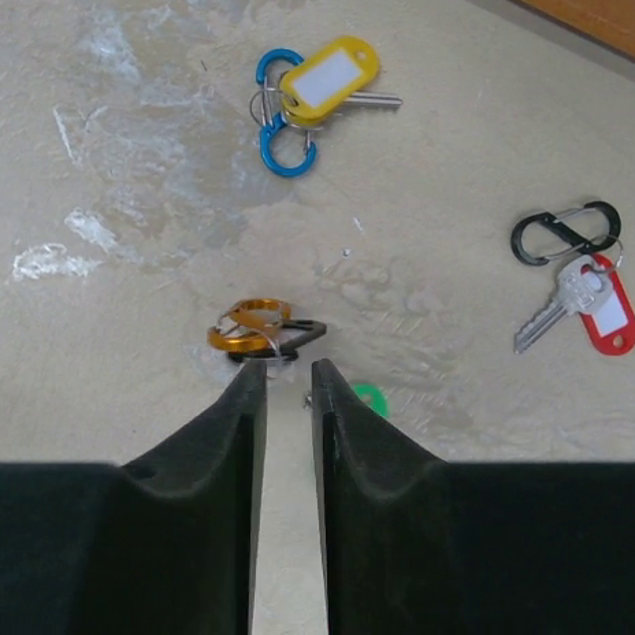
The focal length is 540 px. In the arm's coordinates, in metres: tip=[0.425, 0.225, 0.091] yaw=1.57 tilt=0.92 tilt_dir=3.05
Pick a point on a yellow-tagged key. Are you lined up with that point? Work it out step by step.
Yellow-tagged key: pixel (325, 77)
Spot straight below the gripper: (268, 355)
Offset right in the picture ≈ 0.022 m
Offset up in the picture ≈ 0.111 m
Picture right, in the arm's axes = (cos(yaw), sin(yaw)) = (cos(1.57), sin(1.57)) = (0.001, 1.000)
Picture up, in the arm's axes = (-sin(yaw), cos(yaw)) = (-1.000, 0.001)
Move = offset right * picture right + offset up * picture up = 0.022 * (0.001, 1.000) + 0.111 * (-1.000, 0.001) = (-0.111, 0.022) m
Goal = tip + move = (0.425, 0.225) + (-0.111, 0.022) = (0.314, 0.247) m
Length of the move = sqrt((-0.111)^2 + 0.022^2) = 0.113 m
Lined up (within 0.02 m)? 0.113 >= 0.02, so no
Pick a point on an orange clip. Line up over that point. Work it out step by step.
Orange clip: pixel (251, 327)
Spot straight below the gripper: (268, 355)
Offset right in the picture ≈ -0.008 m
Offset up in the picture ≈ 0.012 m
Picture right, in the arm's axes = (cos(yaw), sin(yaw)) = (cos(1.57), sin(1.57)) = (0.001, 1.000)
Picture up, in the arm's axes = (-sin(yaw), cos(yaw)) = (-1.000, 0.001)
Move = offset right * picture right + offset up * picture up = -0.008 * (0.001, 1.000) + 0.012 * (-1.000, 0.001) = (-0.012, -0.008) m
Goal = tip + move = (0.425, 0.225) + (-0.012, -0.008) = (0.413, 0.217) m
Length of the move = sqrt((-0.012)^2 + (-0.008)^2) = 0.014 m
Lined up before the move (within 0.02 m)? 0.014 < 0.02, so yes
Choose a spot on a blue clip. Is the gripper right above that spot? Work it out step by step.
Blue clip: pixel (281, 140)
Spot straight below the gripper: (268, 355)
Offset right in the picture ≈ 0.006 m
Offset up in the picture ≈ 0.088 m
Picture right, in the arm's axes = (cos(yaw), sin(yaw)) = (cos(1.57), sin(1.57)) = (0.001, 1.000)
Picture up, in the arm's axes = (-sin(yaw), cos(yaw)) = (-1.000, 0.001)
Move = offset right * picture right + offset up * picture up = 0.006 * (0.001, 1.000) + 0.088 * (-1.000, 0.001) = (-0.088, 0.006) m
Goal = tip + move = (0.425, 0.225) + (-0.088, 0.006) = (0.337, 0.231) m
Length of the move = sqrt((-0.088)^2 + 0.006^2) = 0.088 m
Lined up (within 0.02 m)? 0.088 >= 0.02, so no
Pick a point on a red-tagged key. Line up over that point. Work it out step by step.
Red-tagged key: pixel (595, 307)
Spot straight below the gripper: (268, 355)
Offset right in the picture ≈ 0.147 m
Offset up in the picture ≈ 0.020 m
Picture right, in the arm's axes = (cos(yaw), sin(yaw)) = (cos(1.57), sin(1.57)) = (0.001, 1.000)
Picture up, in the arm's axes = (-sin(yaw), cos(yaw)) = (-1.000, 0.001)
Move = offset right * picture right + offset up * picture up = 0.147 * (0.001, 1.000) + 0.020 * (-1.000, 0.001) = (-0.020, 0.147) m
Goal = tip + move = (0.425, 0.225) + (-0.020, 0.147) = (0.405, 0.372) m
Length of the move = sqrt((-0.020)^2 + 0.147^2) = 0.148 m
Lined up before the move (within 0.02 m)? 0.148 >= 0.02, so no
